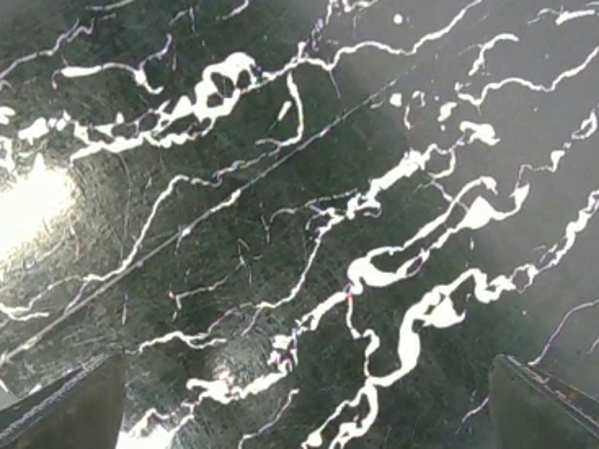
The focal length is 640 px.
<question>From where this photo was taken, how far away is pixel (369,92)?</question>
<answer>0.368m.</answer>
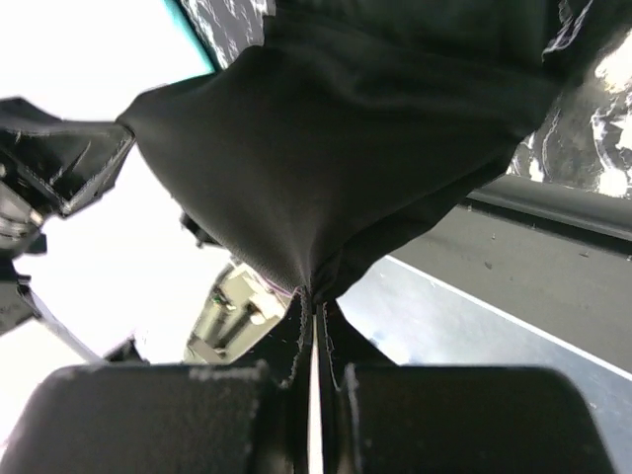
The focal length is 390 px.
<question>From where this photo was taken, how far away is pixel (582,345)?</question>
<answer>0.307m.</answer>
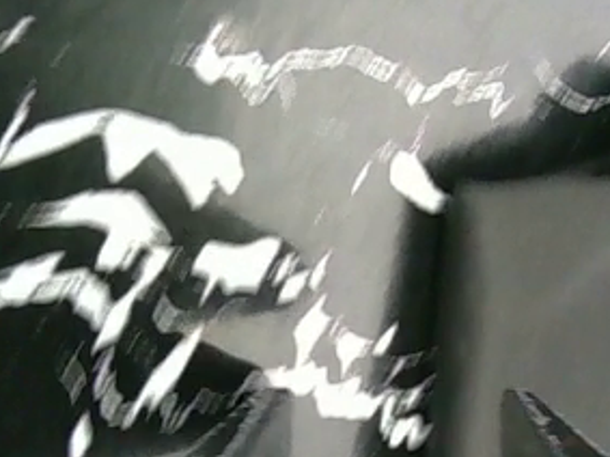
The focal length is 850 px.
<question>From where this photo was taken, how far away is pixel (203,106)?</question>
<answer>0.121m.</answer>
